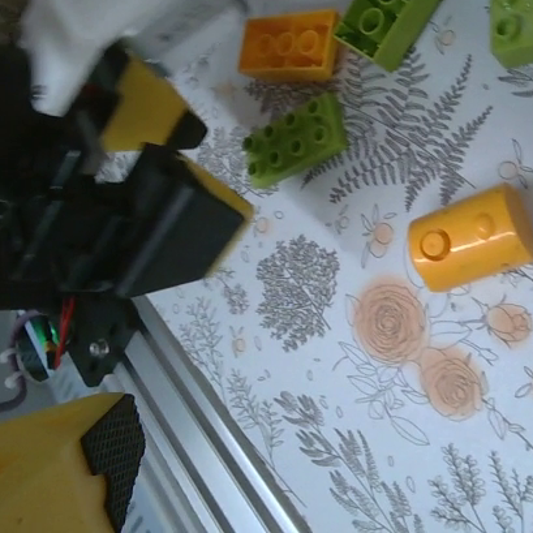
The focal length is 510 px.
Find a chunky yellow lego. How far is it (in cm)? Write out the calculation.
Pixel: (477, 239)
Edge pixels: (414, 263), (528, 218)
Apparent size = √((528 - 414)² + (263 - 218)²) = 123 px
Physical size ≈ 4.9 cm
Depth = focal length · physical size / apparent size = 510 · 4.9 / 123 = 20.3 cm
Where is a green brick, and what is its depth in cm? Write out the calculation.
Pixel: (309, 134)
Edge pixels: (282, 119), (308, 168)
Apparent size = √((308 - 282)² + (168 - 119)²) = 55 px
Physical size ≈ 3.1 cm
Depth = focal length · physical size / apparent size = 510 · 3.1 / 55 = 28.7 cm
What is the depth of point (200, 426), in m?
0.313
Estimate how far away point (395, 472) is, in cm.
23.7
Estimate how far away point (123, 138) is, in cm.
25.7
